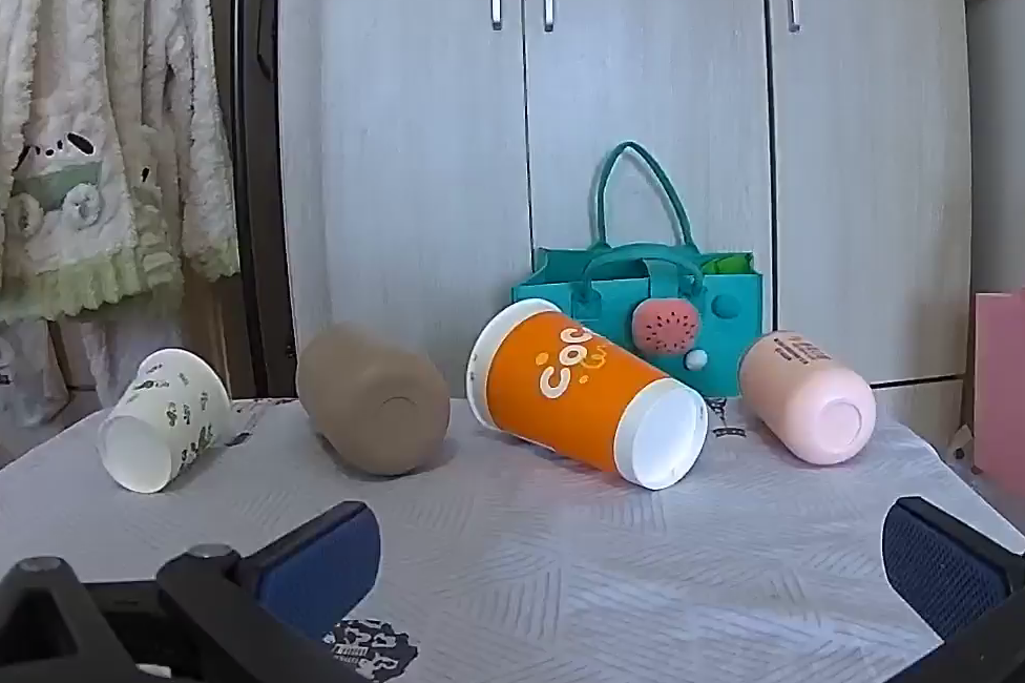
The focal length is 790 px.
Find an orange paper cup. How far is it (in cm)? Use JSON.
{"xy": [551, 383], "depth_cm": 43.8}
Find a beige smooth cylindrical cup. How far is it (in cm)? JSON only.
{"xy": [370, 396], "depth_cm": 41.4}
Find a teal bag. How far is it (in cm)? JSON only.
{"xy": [720, 296], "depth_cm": 91.8}
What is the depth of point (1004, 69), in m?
1.07
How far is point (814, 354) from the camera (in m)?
0.46
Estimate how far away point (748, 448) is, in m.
0.48
